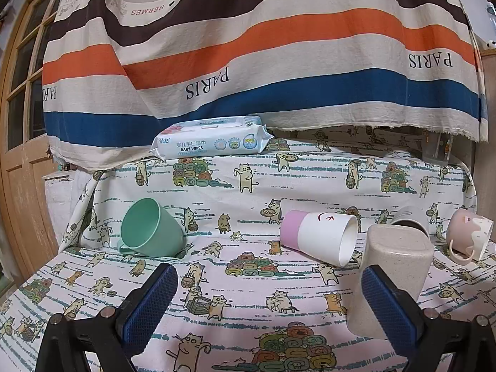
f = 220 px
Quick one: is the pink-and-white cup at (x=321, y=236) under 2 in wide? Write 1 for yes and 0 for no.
0
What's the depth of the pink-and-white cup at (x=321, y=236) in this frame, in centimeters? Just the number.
29.8
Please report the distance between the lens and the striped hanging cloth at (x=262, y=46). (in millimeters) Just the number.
358
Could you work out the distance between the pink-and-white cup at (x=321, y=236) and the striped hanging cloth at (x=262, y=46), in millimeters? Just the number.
375
